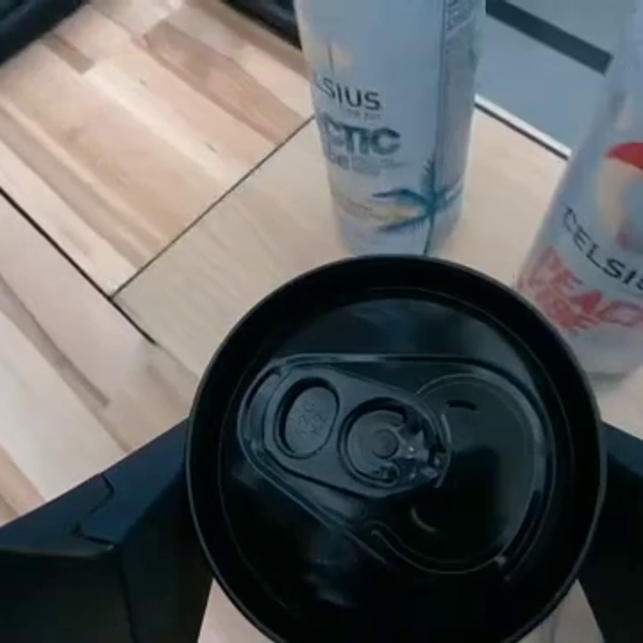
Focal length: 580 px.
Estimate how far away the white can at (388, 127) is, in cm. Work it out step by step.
Actual size ≈ 5.3 cm
Endpoints: (318, 127), (470, 127)
Size in pixels = 470 - 318 = 152 px
Depth = focal length · actual size / size in pixels = 580 · 5.3 / 152 = 20.2 cm
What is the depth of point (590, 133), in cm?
13.7
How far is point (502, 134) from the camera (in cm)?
29.4
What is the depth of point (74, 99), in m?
0.391
